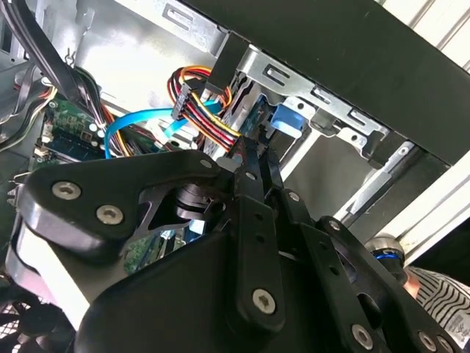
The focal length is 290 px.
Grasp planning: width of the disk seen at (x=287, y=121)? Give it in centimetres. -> That'd be about 1.2 cm.
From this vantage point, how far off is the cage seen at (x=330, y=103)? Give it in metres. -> 0.135 m or so.
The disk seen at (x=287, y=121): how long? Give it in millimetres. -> It measures roughly 17 mm.
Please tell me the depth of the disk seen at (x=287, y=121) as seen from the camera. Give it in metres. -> It's roughly 0.150 m from the lens.
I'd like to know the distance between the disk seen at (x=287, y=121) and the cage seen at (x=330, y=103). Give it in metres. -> About 0.024 m.
